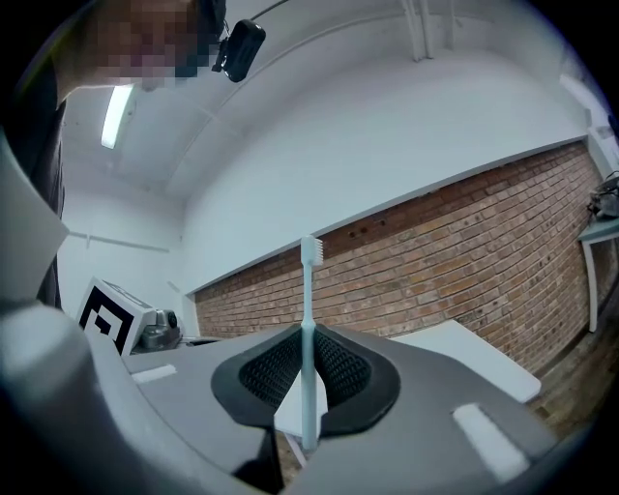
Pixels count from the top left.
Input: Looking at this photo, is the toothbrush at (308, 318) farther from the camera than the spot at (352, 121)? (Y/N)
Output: N
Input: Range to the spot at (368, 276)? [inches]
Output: Looking through the camera, the spot at (368, 276) is about 29.8 in away.
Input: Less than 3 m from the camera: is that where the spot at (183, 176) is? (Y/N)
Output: Y
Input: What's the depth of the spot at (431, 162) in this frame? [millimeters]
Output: The camera is separated from the spot at (431, 162) by 553 mm.
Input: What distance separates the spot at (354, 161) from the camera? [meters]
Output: Looking through the camera, the spot at (354, 161) is about 0.753 m away.
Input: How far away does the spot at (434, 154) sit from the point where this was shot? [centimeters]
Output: The distance from the camera to the spot at (434, 154) is 54.6 cm.
